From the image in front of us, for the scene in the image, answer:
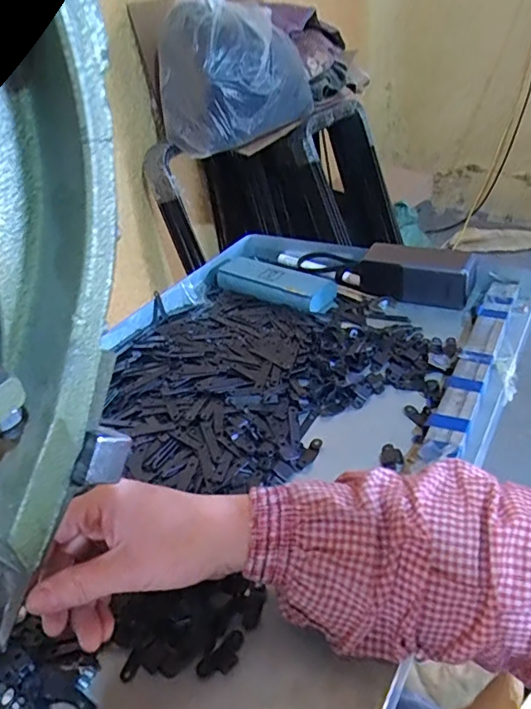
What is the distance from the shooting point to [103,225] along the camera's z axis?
0.206 m

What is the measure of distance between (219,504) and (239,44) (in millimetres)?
1213

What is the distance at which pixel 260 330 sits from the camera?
62.3cm

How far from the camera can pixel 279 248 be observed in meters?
0.780

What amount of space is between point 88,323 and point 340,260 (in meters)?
0.550

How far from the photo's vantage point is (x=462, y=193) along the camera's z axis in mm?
2434

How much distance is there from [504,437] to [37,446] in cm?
175.8

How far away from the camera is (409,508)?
0.325m

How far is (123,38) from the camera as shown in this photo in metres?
1.361

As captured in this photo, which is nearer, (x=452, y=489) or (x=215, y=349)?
(x=452, y=489)

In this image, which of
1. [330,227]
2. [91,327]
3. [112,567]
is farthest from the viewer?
[330,227]

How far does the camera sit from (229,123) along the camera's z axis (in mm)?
1317

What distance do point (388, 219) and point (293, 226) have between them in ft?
1.084

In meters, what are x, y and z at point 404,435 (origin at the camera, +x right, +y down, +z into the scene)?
(0.122, 0.071, 0.478)

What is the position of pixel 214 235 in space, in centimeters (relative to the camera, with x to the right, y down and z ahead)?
(-17.0, -39.3, 179.6)

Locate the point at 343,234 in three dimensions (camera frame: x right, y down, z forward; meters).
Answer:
(0.234, -0.360, 1.631)

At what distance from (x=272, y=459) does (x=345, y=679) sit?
0.586 feet

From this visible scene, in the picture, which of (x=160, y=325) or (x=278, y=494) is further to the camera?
(x=160, y=325)

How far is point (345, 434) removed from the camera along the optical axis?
0.486 m

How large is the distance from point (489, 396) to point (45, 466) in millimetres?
405

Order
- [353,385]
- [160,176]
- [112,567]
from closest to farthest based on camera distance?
[112,567]
[353,385]
[160,176]

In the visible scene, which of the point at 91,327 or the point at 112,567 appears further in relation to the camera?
the point at 112,567

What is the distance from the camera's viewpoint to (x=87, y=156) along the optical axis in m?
0.197
